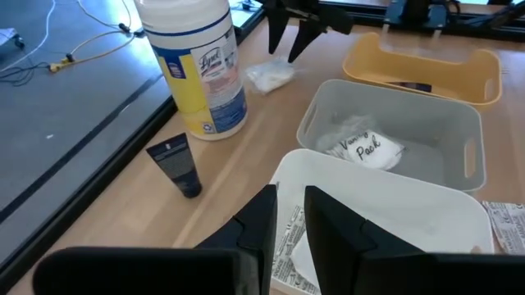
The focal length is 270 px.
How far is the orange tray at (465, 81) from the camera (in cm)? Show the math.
Real span ≈ 21.8 cm
Edge pixels: (351, 49), (501, 84)
Span in pixels = √((501 − 351)² + (84 − 49)²) = 154 px
Distance from the camera = focal length × real span / span in pixels = 270 × 21.8 / 154 = 38.2 cm
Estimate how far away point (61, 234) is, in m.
0.340
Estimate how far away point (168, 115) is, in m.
0.466
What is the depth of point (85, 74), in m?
2.244
